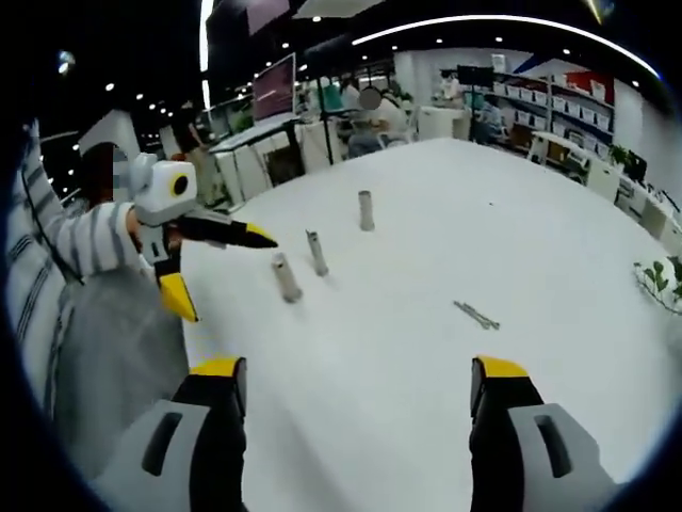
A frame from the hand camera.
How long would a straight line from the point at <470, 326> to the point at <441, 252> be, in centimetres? ~12.7 centimeters
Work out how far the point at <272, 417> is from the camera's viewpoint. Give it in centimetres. Its depth is about 16.3 centimeters.
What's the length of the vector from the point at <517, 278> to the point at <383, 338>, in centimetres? About 20.3 centimeters apart.
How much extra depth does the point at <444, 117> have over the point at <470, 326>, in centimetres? By about 248.1 centimeters.
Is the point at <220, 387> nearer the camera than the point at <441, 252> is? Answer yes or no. yes
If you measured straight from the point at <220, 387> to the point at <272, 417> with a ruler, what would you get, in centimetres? Looks like 13.2 centimeters.
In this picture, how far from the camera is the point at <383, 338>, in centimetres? The point at <383, 338> sits about 22.0 centimeters away.
